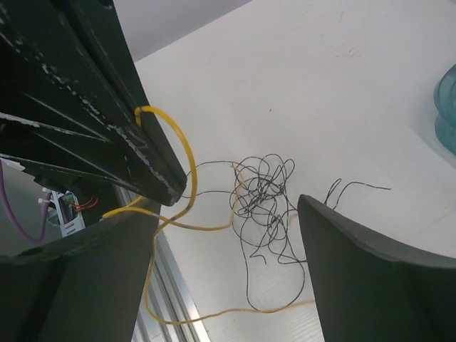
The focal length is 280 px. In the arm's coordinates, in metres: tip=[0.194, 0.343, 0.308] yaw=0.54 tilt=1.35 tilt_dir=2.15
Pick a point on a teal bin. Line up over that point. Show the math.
Teal bin: at (445, 89)
Where the gripper would land: (263, 269)
Offset right in the picture ~ 0.277 m
Offset up in the picture ~ 0.228 m
Picture right, in the arm's axes = (cos(yaw), sin(yaw)) = (cos(0.54), sin(0.54)) = (0.858, 0.514)
Picture up, in the arm's axes = (-sin(yaw), cos(yaw)) = (-0.514, 0.858)
Move = offset right * picture right + offset up * picture up = 0.277 * (0.858, 0.514) + 0.228 * (-0.514, 0.858) = (0.120, 0.338) m
Target = tip + move = (0.194, 0.343) + (0.120, 0.338) = (0.314, 0.681) m
Distance to move = sqrt(0.120**2 + 0.338**2) = 0.359 m
Lined up before the move (within 0.02 m)? 0.359 >= 0.02, so no
